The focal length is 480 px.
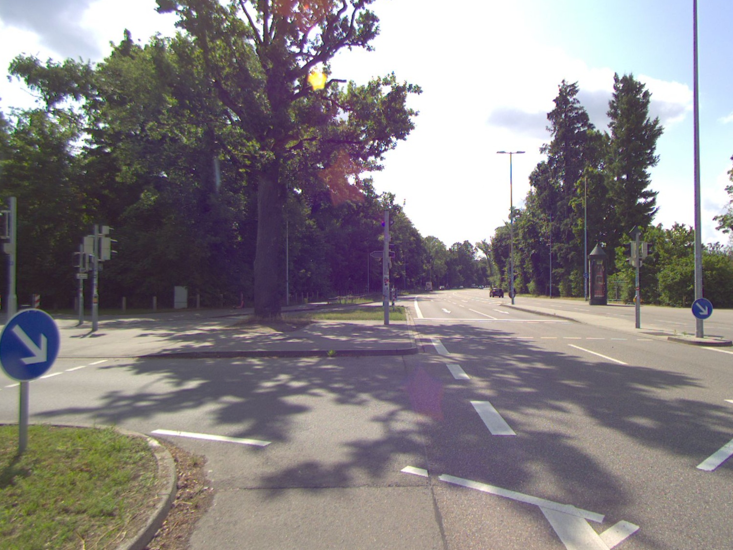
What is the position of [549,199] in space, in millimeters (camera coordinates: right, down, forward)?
(27734, -11047, 70741)

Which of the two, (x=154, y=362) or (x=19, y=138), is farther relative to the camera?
(x=19, y=138)

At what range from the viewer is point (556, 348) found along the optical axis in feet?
35.0

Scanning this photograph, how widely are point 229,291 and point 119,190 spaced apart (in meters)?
12.8

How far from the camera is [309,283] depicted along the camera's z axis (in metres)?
48.6

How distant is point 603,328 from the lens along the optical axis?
1556cm

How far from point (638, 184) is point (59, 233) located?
173 feet

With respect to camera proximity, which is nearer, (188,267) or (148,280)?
(148,280)

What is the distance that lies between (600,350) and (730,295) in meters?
32.1

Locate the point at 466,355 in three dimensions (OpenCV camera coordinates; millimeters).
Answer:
(2136, 1634, 10029)

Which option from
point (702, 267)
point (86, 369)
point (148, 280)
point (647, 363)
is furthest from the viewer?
point (702, 267)

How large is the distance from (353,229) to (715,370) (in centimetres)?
5258

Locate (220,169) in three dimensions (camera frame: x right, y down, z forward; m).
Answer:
(-9.01, -6.31, 30.57)

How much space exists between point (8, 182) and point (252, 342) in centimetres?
3207

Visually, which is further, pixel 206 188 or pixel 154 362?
pixel 206 188

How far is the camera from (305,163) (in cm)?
1935

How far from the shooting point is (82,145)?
38717 mm

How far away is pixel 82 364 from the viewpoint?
9.76 m

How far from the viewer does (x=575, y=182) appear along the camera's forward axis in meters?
57.3

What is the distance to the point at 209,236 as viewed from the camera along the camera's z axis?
28.4 m

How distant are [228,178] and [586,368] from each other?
2896 centimetres

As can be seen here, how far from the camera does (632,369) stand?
26.7 feet

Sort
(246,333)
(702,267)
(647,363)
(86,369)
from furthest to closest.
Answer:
(702,267) → (246,333) → (86,369) → (647,363)
